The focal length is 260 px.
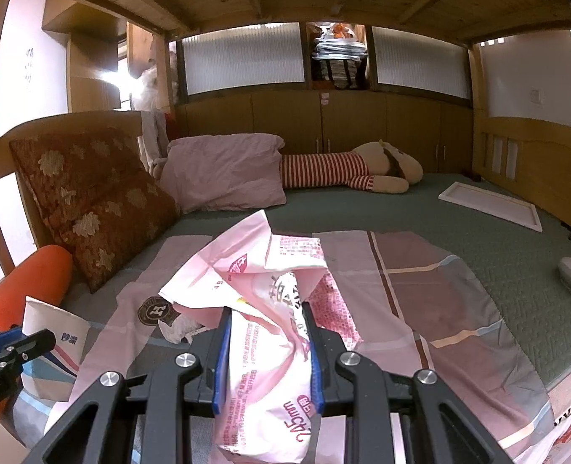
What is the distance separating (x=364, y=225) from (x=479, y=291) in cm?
37.9

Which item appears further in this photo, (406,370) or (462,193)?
(462,193)

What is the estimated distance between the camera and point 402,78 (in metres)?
1.224

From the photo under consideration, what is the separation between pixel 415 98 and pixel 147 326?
1.621 m

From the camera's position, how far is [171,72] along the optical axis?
1.185m

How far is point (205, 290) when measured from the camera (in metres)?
0.115

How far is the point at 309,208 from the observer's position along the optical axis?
871 mm

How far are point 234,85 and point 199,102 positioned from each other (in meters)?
0.220

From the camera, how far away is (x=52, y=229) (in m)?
0.442

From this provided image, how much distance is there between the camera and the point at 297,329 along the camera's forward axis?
94 mm

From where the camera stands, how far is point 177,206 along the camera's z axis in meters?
0.838

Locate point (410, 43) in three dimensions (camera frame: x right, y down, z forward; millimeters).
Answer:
(777, -1147, 1126)

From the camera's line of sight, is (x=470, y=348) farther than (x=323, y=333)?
Yes

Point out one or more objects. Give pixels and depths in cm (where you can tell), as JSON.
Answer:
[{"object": "white flat board", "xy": [492, 206]}, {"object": "crumpled pink plastic wrapper", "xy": [260, 321], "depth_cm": 9.8}, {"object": "striped plush toy", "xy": [340, 170], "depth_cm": 107.3}, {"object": "green mattress cover", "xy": [504, 241]}]

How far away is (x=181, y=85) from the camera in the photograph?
1.278 m

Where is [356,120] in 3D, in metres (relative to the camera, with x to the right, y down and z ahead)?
(0.395, -0.617, 1.305)

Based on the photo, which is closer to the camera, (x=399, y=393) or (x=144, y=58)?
(x=399, y=393)

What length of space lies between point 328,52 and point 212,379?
1.755 meters
